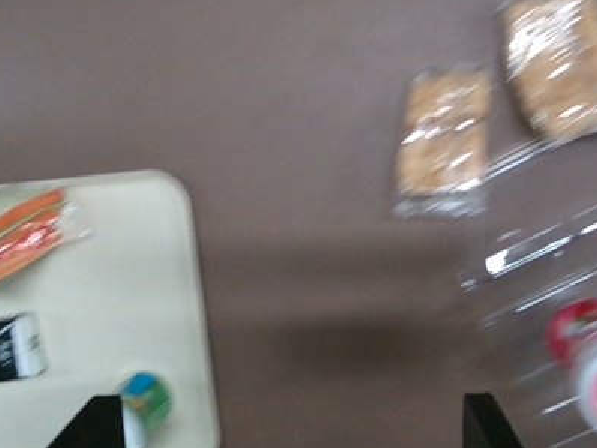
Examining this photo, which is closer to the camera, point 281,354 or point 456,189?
point 456,189

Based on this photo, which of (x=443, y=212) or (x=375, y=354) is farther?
(x=375, y=354)

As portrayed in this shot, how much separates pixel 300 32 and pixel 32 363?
364 mm

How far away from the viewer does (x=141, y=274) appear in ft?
1.664

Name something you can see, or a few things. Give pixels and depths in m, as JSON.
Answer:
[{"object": "tray", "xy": [75, 289], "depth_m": 0.520}]

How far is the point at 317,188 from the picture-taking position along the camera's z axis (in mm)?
472

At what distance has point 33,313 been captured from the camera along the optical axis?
1.739 feet

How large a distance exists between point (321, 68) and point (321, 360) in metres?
0.242

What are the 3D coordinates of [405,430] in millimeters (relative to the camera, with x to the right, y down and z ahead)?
(91, 175, 489)

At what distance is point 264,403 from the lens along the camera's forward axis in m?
0.507

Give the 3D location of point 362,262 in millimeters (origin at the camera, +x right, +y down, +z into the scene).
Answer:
(53, 32, 474)

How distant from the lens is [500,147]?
43.8 centimetres

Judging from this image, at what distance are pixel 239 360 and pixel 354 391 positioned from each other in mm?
102

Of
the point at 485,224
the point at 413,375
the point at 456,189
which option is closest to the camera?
the point at 456,189

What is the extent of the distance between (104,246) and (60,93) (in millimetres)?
135

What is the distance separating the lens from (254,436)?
51.3cm

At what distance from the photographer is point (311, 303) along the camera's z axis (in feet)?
1.598

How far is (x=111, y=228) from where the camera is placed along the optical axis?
1.659 feet
